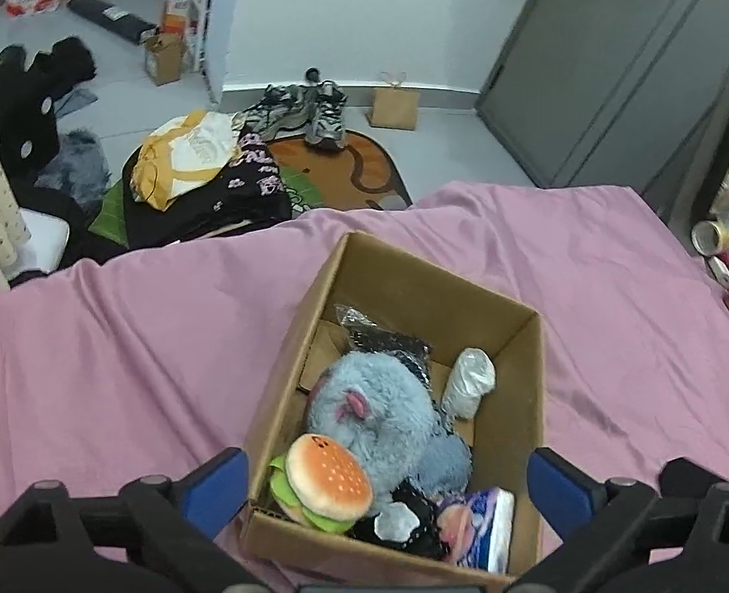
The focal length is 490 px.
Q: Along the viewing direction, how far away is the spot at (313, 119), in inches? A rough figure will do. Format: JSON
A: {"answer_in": 50}
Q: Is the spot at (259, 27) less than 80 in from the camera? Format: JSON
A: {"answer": true}
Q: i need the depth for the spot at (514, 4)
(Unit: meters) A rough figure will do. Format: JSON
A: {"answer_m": 1.32}
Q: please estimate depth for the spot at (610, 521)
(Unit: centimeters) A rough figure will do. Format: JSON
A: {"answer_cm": 7}
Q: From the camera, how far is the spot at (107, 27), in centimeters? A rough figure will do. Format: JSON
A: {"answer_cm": 141}
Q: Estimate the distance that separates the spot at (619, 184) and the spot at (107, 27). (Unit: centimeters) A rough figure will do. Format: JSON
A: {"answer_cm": 180}
